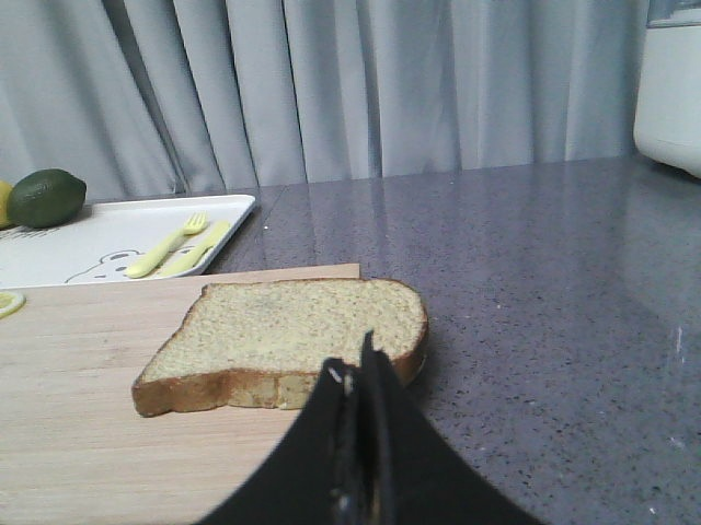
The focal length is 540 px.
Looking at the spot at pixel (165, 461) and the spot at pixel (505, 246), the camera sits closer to the spot at pixel (165, 461).
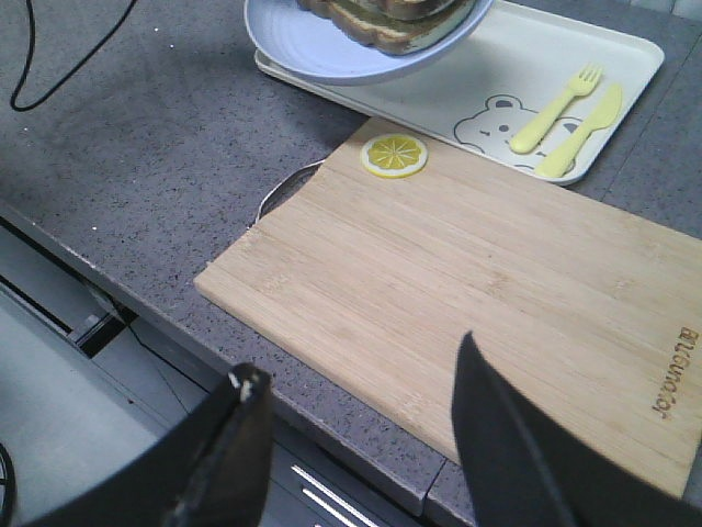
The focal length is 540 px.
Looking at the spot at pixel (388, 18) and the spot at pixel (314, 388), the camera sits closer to the spot at pixel (314, 388).
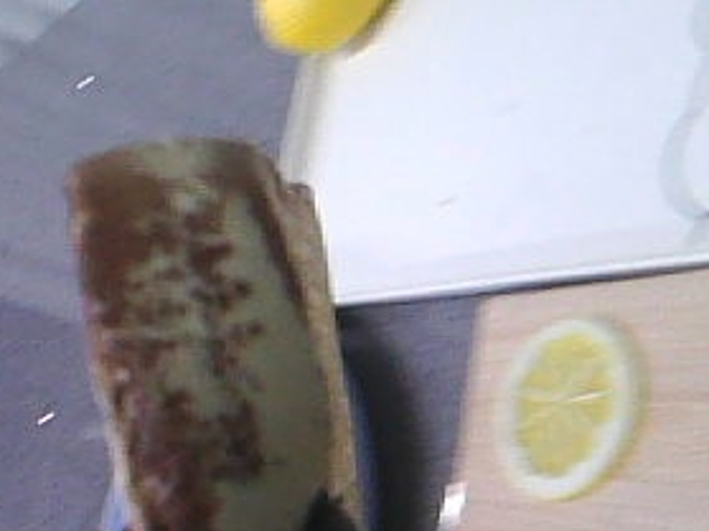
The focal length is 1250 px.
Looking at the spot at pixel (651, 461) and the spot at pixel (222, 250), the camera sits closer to the spot at pixel (222, 250).
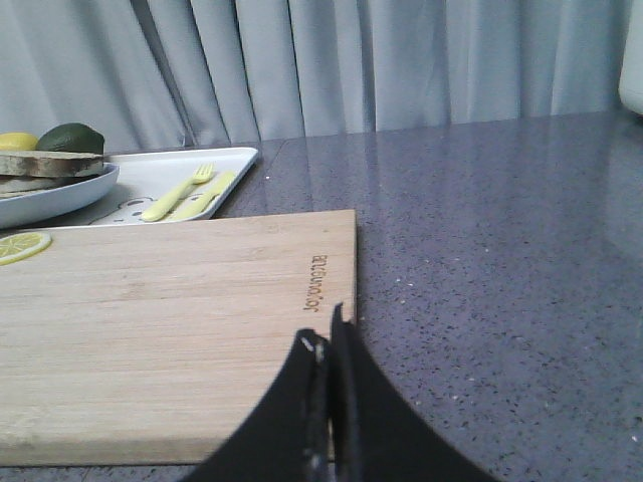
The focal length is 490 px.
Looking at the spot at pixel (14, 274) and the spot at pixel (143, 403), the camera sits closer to the spot at pixel (143, 403).
